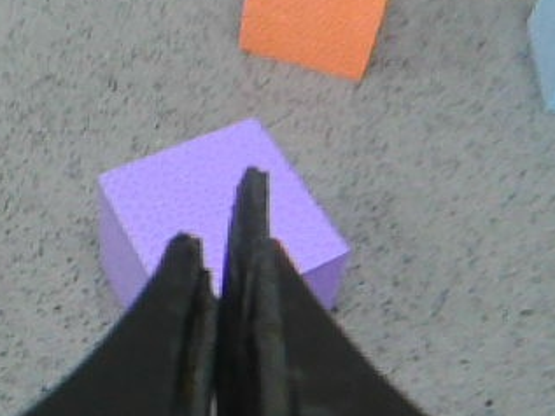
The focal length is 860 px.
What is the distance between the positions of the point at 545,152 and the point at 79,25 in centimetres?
21.7

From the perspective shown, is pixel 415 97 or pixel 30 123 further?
pixel 415 97

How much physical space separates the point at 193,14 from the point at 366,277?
0.155 meters

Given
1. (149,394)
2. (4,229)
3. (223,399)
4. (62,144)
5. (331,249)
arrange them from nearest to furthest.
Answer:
(149,394) → (223,399) → (331,249) → (4,229) → (62,144)

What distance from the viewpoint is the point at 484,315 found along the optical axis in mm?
335

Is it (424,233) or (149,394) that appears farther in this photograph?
(424,233)

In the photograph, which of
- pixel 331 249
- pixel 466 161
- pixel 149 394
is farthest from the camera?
pixel 466 161

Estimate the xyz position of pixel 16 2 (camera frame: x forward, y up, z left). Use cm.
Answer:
(39.4, 9.6, 12.3)

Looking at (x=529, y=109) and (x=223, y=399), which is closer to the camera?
(x=223, y=399)

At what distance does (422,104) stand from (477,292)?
9.4cm

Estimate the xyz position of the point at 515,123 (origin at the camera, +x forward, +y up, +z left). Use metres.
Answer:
(0.392, 0.038, -0.106)

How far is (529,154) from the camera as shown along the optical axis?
1.254 feet

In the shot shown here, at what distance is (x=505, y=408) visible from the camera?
1.036 ft

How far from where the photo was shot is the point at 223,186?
0.916 feet

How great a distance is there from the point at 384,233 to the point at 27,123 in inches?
6.06

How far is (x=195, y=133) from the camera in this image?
364 mm

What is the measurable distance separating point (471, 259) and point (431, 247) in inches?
0.63

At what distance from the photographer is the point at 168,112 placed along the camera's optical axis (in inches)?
14.50

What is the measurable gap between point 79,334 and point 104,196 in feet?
0.195

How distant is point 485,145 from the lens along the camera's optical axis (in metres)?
0.382

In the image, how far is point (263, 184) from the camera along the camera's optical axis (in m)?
0.112

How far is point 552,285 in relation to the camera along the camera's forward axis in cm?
34.6

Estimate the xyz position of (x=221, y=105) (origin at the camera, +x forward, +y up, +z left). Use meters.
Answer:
(0.375, 0.045, 0.024)
